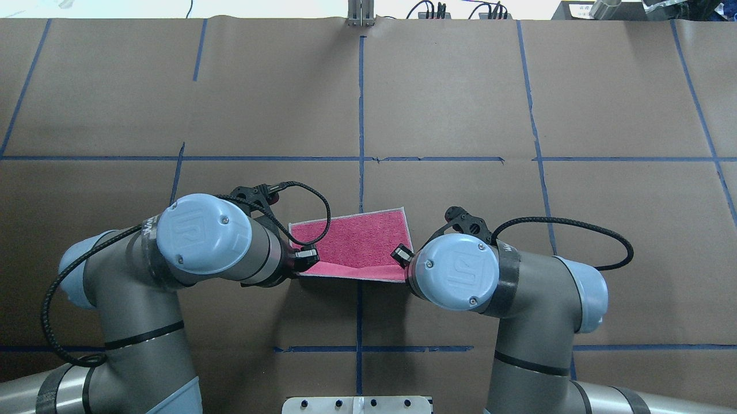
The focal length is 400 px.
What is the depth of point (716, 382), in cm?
74.1
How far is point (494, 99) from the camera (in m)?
0.95
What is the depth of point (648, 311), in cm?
78.9
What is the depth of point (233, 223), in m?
0.38
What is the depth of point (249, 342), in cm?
76.0
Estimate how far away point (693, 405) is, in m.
0.44
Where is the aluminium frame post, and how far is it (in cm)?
(360, 12), 99.0 cm
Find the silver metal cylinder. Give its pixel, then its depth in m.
(601, 10), 1.078 m
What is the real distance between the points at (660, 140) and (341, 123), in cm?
73.2
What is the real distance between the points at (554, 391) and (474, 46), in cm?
86.1
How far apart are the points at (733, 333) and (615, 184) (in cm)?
35.1
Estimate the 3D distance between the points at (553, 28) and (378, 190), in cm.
63.9
